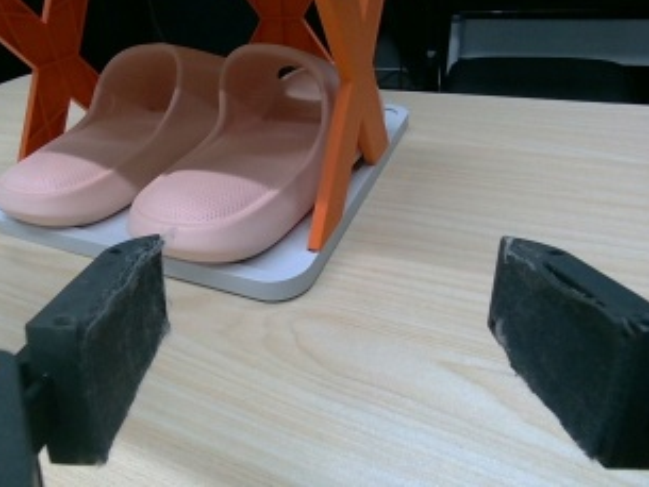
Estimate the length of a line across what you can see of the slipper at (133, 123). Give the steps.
Physical size ≈ 16.8 cm
Edges: (39, 225), (202, 51)
Apparent size = √((202 − 39)² + (225 − 51)²) = 238 px
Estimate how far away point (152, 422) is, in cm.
18.3
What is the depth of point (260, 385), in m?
0.193
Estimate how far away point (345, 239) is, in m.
0.274
